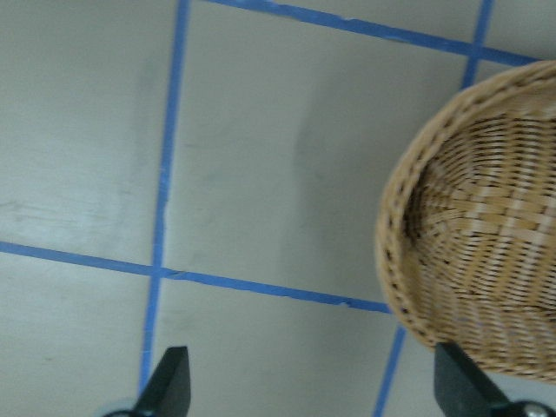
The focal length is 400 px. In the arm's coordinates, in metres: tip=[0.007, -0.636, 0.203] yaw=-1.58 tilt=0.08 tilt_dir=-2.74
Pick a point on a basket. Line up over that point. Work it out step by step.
Basket: at (466, 226)
Going straight down, the gripper lands at: (286, 233)
Offset right in the image ≈ 0.156 m
Offset up in the image ≈ 0.004 m
Image right, in the arm's axes = (cos(yaw), sin(yaw)) = (cos(-1.58), sin(-1.58)) = (-0.009, -1.000)
Image up, in the arm's axes = (-sin(yaw), cos(yaw)) = (1.000, -0.009)
Move = offset right × image right + offset up × image up = 0.156 × (-0.009, -1.000) + 0.004 × (1.000, -0.009) = (0.003, -0.156) m
Goal = tip + move = (0.007, -0.636) + (0.003, -0.156) = (0.010, -0.792) m
Distance to move = √(0.003² + (-0.156)²) = 0.156 m
Lined up to begin with (within 0.02 m)? 0.156 ≥ 0.02, so no
